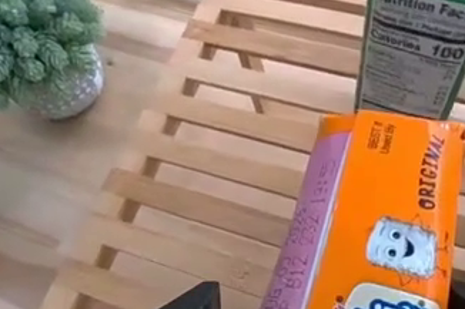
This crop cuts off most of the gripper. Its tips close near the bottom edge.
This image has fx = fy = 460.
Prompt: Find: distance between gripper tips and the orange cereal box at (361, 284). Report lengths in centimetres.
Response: 1.6

